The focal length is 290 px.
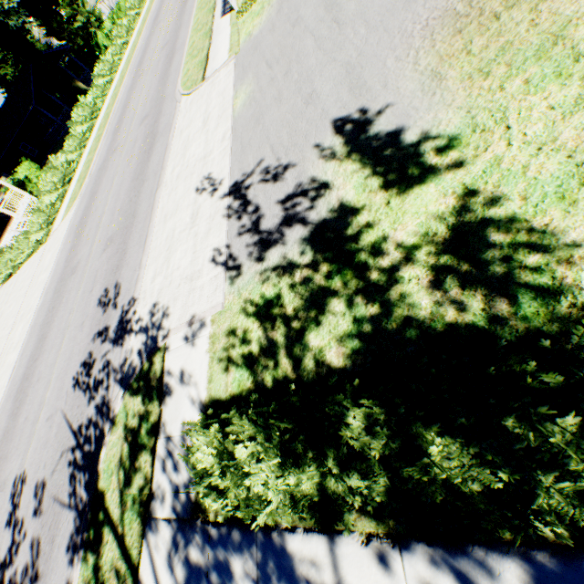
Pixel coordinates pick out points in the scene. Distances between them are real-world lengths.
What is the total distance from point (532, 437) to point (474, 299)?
5.04 feet

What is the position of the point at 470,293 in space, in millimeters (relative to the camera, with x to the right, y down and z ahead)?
(2007, 15, 3285)

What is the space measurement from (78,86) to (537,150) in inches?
1581

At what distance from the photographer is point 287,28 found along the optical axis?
28.8ft

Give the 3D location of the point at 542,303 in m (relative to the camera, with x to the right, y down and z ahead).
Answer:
(2.47, 0.11, 2.88)

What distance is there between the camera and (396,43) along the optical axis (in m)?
5.60

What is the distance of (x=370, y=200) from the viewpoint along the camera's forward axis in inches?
181

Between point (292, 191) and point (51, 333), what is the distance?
11328mm

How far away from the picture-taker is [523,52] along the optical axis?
3.98m

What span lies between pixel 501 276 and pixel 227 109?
928 cm

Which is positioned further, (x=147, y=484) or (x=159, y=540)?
(x=147, y=484)

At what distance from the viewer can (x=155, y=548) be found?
4.44 metres

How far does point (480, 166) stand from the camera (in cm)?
375

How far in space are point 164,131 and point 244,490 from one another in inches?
527

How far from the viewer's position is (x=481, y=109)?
4039mm

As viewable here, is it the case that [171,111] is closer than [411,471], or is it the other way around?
[411,471]

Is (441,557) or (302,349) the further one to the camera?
(302,349)

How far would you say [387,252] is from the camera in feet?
13.4

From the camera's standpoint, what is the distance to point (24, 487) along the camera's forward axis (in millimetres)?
7930

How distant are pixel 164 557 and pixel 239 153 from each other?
8.27 metres

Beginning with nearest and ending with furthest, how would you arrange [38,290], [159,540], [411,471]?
[411,471] → [159,540] → [38,290]

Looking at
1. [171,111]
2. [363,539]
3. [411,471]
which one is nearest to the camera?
[411,471]

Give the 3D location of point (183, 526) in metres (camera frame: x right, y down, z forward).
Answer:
(-1.59, 3.44, 4.29)
